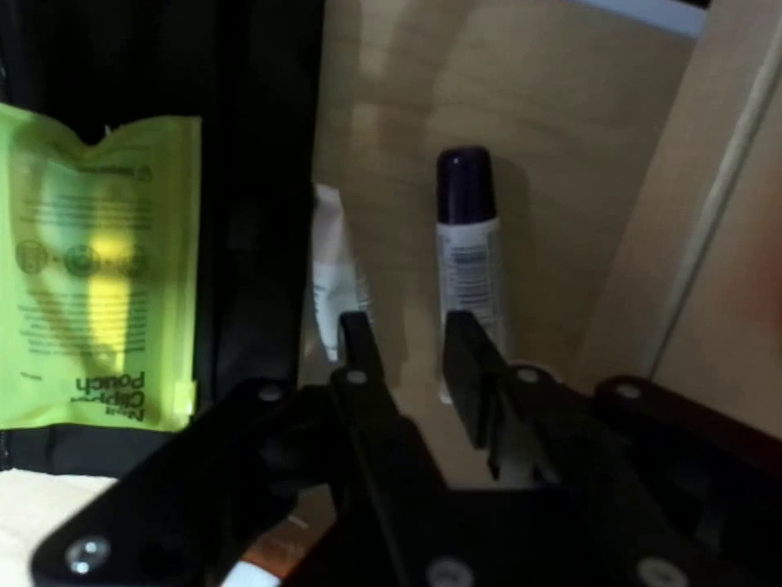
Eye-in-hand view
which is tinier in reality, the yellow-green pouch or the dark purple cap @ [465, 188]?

dark purple cap

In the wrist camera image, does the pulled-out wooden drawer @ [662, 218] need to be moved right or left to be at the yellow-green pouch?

left

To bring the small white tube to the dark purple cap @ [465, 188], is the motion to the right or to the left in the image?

right

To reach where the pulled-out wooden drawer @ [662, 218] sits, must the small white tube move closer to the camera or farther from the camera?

closer

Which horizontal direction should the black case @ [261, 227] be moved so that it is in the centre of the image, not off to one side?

right

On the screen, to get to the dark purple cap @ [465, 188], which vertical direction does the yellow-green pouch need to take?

up

